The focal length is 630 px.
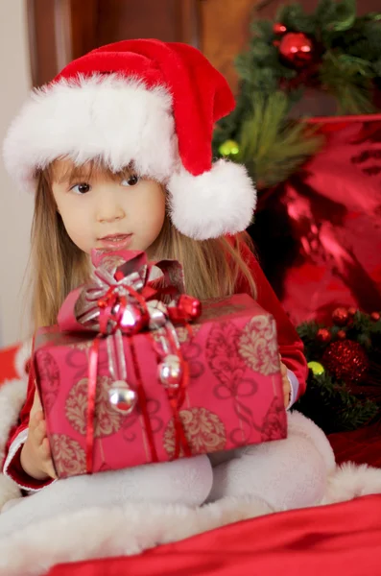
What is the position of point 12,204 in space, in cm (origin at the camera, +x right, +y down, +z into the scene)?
(-60, -28, 213)

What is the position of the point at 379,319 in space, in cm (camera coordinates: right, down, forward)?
(39, 6, 132)

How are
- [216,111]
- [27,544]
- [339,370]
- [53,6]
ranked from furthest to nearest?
[53,6] > [339,370] > [216,111] > [27,544]

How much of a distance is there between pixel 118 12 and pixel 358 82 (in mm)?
842

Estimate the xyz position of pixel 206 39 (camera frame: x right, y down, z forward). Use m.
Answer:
(0.05, -0.70, 1.80)

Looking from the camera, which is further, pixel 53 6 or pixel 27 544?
pixel 53 6

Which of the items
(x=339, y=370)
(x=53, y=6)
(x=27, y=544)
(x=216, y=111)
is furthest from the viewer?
(x=53, y=6)

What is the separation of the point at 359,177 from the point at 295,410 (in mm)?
522

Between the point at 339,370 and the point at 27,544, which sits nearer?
the point at 27,544

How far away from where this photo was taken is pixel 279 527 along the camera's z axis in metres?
0.71

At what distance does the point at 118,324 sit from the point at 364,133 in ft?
2.73

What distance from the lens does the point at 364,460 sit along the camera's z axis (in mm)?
1031

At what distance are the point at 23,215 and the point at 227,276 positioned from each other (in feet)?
4.04

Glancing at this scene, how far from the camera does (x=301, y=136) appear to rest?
1341mm

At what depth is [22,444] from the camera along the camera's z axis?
0.94 m

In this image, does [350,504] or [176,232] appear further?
[176,232]

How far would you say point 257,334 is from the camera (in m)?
0.74

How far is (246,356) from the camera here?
0.74m

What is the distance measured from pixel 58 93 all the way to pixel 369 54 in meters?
0.73

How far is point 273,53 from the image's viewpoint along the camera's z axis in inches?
54.5

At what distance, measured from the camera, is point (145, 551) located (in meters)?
0.70

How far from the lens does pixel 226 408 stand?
0.75 metres

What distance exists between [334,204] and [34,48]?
1.06 metres
